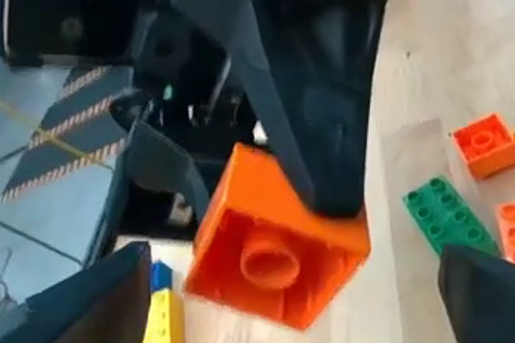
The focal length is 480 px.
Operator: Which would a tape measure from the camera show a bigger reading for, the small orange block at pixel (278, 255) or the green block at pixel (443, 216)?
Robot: The green block.
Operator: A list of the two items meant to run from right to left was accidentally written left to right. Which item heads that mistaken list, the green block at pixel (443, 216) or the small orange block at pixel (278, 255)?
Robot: The small orange block.
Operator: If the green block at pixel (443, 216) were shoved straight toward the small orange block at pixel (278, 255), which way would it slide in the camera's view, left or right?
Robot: Left.
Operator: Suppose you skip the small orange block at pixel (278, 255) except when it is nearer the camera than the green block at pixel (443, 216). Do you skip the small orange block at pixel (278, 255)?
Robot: No.
